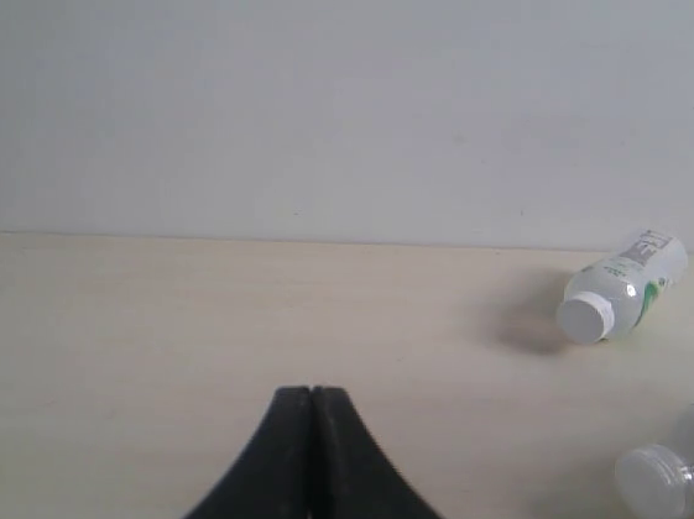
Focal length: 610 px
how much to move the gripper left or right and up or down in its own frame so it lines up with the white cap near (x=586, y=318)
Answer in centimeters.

21.9 centimetres right and 13.7 centimetres down

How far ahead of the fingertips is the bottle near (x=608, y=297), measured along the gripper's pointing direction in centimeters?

35.7 centimetres

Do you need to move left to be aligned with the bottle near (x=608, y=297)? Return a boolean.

False

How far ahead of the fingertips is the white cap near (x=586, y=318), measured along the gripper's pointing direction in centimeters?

34.4 centimetres

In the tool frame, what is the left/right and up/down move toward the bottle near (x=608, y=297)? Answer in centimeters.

23.9 centimetres right and 12.4 centimetres down

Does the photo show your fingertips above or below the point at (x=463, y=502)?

Above

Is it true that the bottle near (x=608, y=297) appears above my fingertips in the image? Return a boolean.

True

